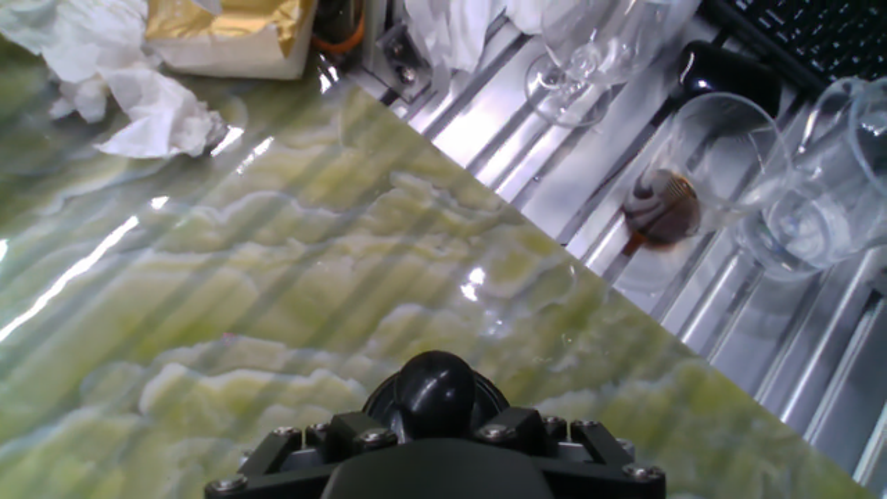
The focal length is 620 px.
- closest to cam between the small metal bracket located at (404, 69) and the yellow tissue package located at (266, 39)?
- That would be the yellow tissue package.
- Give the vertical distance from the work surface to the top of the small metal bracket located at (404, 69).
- Its top is 3.7cm up.
